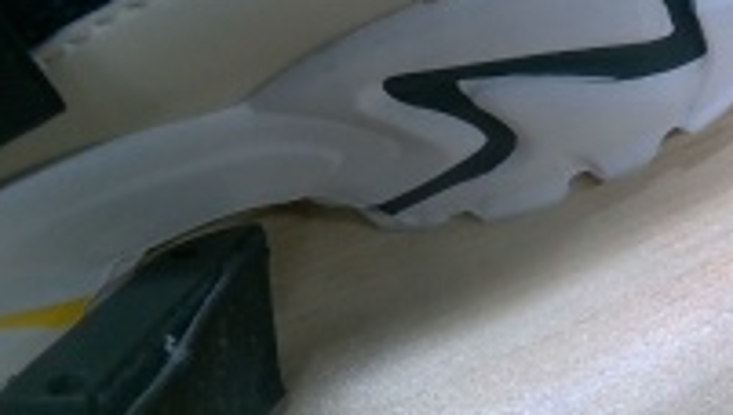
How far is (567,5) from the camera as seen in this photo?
8.6 cm

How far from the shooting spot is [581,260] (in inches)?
4.32

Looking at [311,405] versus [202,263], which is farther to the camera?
[311,405]

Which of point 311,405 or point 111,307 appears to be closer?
point 111,307

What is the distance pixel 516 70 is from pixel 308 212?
44 millimetres

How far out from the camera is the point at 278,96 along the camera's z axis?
0.292 feet

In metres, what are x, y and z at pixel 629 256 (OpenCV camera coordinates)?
(0.037, 0.007, 0.108)

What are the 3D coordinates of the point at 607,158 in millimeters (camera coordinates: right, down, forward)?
(33, -7, 104)

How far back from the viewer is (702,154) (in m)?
0.114

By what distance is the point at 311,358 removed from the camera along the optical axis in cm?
11.0

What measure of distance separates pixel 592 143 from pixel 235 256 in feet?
0.155

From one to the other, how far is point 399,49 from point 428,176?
0.020m

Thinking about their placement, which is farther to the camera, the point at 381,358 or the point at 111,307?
the point at 381,358

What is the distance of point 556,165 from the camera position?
102mm

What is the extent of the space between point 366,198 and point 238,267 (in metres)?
0.022

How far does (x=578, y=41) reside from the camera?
3.54 inches

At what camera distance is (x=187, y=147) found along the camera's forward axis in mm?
90

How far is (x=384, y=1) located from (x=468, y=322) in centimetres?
4.6

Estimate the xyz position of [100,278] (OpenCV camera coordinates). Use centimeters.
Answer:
(-2.7, 0.7, 8.7)

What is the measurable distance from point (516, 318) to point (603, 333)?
12mm

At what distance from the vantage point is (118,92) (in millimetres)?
83
